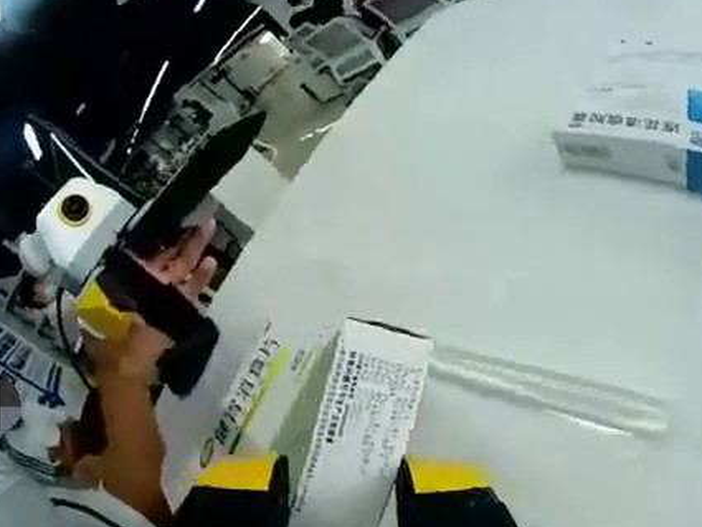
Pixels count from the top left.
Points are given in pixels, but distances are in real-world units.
> How far is it from the spot at (524, 208) over to the spot at (377, 387)?
around 18 cm
> The spot at (611, 299) is how far from the spot at (362, 205)?
around 26 cm
> distance camera the spot at (611, 299)
around 15 cm
> Compare the depth of the spot at (377, 387) and the spot at (362, 205). Which is farther?
the spot at (362, 205)
> Quick one: depth of the spot at (522, 261)?
around 20 cm
> Figure out whether the spot at (408, 204) or the spot at (524, 208) is nearer the camera.
the spot at (524, 208)
> Distance of the spot at (572, 326) from the lens?
around 15 cm
